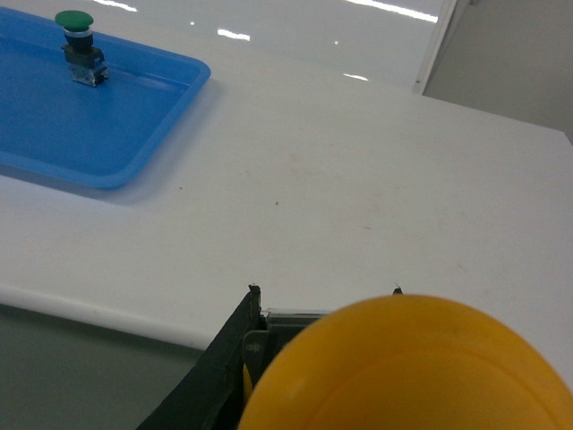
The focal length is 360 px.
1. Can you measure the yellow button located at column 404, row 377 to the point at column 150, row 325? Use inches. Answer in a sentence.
Between the yellow button located at column 404, row 377 and the point at column 150, row 325, the distance is 10.1 in.
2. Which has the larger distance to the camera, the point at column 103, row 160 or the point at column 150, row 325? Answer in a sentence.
Of the point at column 103, row 160 and the point at column 150, row 325, the more remote from the camera is the point at column 103, row 160.
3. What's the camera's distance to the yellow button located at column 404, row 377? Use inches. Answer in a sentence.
The z-distance from the camera to the yellow button located at column 404, row 377 is 2.3 in.
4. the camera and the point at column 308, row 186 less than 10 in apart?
nope
